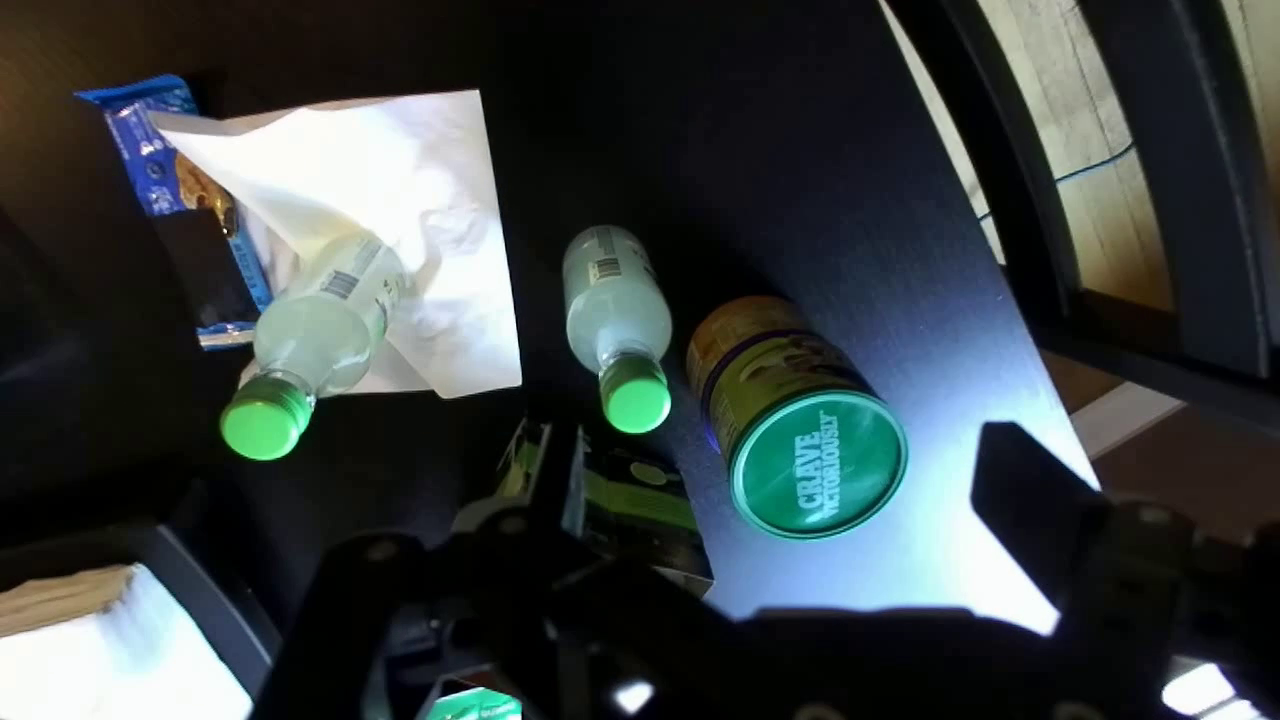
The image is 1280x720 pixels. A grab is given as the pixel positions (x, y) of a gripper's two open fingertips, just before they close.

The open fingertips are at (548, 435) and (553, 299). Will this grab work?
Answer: No

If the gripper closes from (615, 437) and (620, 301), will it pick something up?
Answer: Yes

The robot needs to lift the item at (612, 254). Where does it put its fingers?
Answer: [[569, 368], [682, 344]]

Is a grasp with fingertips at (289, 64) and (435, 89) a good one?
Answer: No

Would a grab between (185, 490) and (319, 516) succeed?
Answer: No

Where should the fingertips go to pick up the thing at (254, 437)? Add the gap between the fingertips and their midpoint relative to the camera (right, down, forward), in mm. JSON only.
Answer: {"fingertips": [[230, 349], [342, 420]], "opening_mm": 47, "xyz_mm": [-137, 8, 282]}

